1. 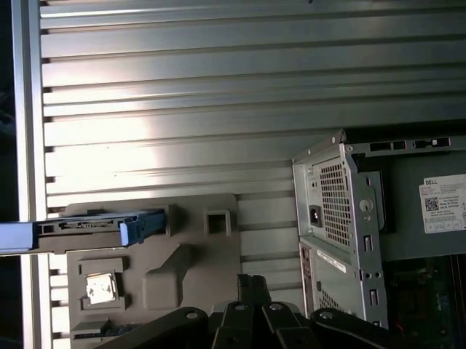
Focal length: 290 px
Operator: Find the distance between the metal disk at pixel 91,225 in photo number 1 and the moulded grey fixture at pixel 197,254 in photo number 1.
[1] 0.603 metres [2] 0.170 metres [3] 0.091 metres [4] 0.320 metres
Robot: [2]
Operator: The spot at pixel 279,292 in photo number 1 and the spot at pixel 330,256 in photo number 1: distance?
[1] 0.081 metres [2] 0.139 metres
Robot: [2]
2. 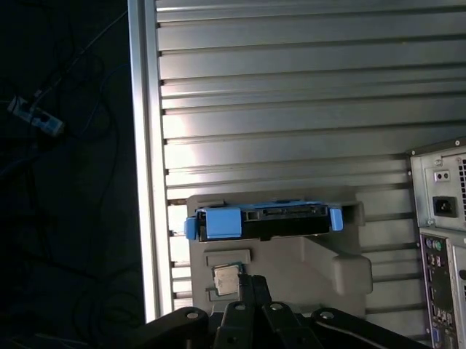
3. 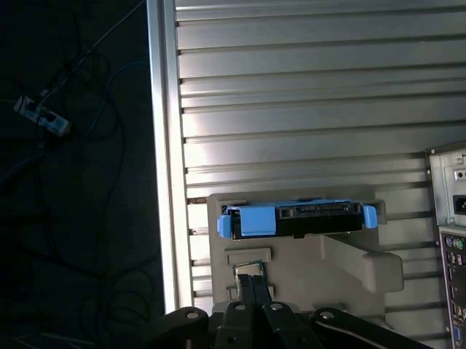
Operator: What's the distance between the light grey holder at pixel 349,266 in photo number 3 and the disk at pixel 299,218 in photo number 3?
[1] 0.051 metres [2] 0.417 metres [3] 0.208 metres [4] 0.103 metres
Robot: [4]
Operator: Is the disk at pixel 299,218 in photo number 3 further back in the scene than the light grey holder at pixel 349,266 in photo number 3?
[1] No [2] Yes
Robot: [1]
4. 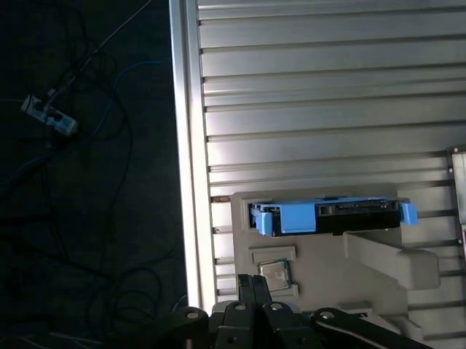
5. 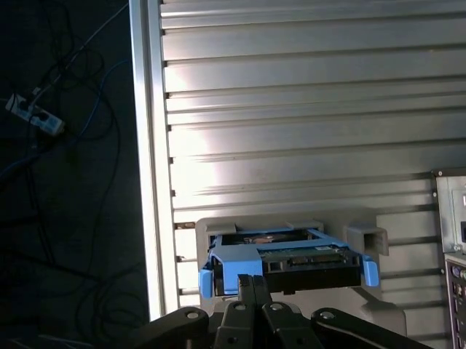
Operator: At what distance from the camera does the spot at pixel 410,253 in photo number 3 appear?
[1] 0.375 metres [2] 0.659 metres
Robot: [1]
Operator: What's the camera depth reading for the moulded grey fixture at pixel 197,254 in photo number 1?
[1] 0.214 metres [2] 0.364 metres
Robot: [2]
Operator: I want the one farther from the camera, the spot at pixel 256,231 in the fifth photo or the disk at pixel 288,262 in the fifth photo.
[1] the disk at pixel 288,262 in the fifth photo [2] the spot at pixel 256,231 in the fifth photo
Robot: [2]
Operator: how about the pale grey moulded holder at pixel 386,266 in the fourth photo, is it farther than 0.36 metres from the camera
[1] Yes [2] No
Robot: [2]
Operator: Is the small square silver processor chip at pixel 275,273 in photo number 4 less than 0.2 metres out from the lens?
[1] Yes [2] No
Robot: [2]
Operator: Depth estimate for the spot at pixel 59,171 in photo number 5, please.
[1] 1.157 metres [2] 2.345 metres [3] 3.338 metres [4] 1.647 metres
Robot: [1]
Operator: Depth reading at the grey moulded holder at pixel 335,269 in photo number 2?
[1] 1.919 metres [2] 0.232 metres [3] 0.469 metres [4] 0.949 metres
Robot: [2]
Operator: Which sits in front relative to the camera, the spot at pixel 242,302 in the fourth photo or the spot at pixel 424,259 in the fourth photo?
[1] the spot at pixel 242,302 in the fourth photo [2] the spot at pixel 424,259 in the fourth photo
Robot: [1]
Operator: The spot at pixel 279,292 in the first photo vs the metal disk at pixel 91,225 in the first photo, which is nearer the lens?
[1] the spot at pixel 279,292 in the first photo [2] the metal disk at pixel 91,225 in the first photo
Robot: [2]
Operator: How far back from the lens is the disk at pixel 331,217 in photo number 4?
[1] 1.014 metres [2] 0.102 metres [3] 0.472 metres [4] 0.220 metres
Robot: [4]
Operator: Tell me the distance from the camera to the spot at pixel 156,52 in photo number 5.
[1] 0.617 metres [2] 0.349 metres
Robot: [2]
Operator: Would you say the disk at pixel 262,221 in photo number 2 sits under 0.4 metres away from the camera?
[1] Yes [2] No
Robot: [1]
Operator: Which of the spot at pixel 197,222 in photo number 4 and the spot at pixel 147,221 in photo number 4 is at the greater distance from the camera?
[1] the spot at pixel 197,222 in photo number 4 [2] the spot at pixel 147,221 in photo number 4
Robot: [2]
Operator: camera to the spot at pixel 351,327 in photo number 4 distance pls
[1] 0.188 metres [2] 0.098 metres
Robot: [2]
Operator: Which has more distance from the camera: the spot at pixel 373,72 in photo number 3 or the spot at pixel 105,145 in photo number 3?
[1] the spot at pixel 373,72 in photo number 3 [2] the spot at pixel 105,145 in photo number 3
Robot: [2]
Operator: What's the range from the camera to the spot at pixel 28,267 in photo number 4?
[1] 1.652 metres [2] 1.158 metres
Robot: [2]
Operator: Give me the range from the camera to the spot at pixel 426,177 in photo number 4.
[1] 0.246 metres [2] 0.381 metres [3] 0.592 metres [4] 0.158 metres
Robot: [2]
